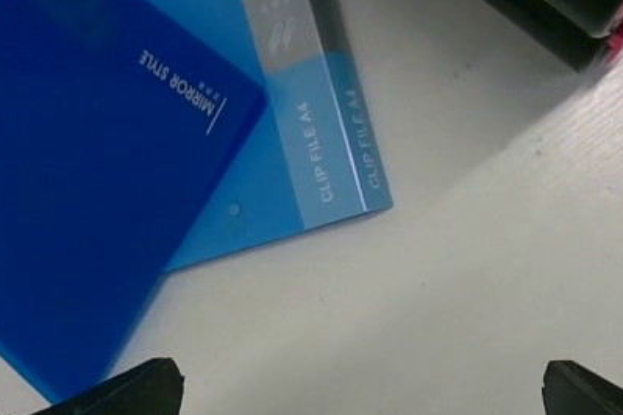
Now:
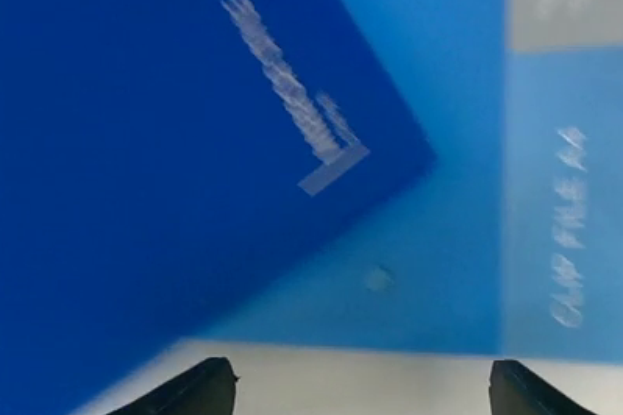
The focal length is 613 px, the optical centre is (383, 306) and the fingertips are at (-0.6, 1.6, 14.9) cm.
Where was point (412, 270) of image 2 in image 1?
[249, 198]
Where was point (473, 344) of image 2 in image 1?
[288, 227]
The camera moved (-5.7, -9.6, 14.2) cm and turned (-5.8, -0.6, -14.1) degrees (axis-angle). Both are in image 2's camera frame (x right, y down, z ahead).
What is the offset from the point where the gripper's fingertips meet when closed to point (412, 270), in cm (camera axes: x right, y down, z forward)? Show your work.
Same point in image 1: (249, 198)
Lens distortion: small
With the camera's turn undone = (249, 198) rotated by (5.8, 0.6, 14.1) degrees = (291, 104)
Shift in y = 104 − 270 = -166 px
Pixels from centre = 104 − 306 = -202 px
Depth = (focal length × move down − pixels from centre × move ahead) ÷ shift = (613 × (-9.6) − (-202) × 14.2) ÷ (-166) = (-5884.8 − (-2868.4)) ÷ (-166) = -3016.4 ÷ (-166) = 18.2 cm
Right of the camera = (x − centre x) × depth ÷ focal length = (412 − 383) × 18.2 ÷ 613 = 0.9 cm
Down from the camera = (y − centre y) × depth ÷ focal length = (270 − 306) × 18.2 ÷ 613 = -1.1 cm
Offset = (right, down, depth) − fingertips = (0.9, -1.1, 18.2) − (-0.6, 1.6, 14.9) = (1.5, -2.7, 3.3) cm
Would the fingertips close on that exact spot? no
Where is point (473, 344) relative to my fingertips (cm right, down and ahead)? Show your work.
Same point in image 1: (288, 227)
Lens distortion: small
With the camera's turn undone = (288, 227) rotated by (5.8, 0.6, 14.1) degrees = (323, 143)
Shift in y = 143 − 344 = -201 px
Pixels from centre = 143 − 306 = -163 px
Depth = (focal length × move down − pixels from centre × move ahead) ÷ shift = (613 × (-9.6) − (-163) × 14.2) ÷ (-201) = (-5884.8 − (-2314.6)) ÷ (-201) = -3570.2 ÷ (-201) = 17.8 cm
Right of the camera = (x − centre x) × depth ÷ focal length = (473 − 383) × 17.8 ÷ 613 = 2.6 cm
Down from the camera = (y − centre y) × depth ÷ focal length = (344 − 306) × 17.8 ÷ 613 = 1.1 cm
Offset = (right, down, depth) − fingertips = (2.6, 1.1, 17.8) − (-0.6, 1.6, 14.9) = (3.2, -0.5, 2.9) cm
Would the fingertips close on that exact spot? no
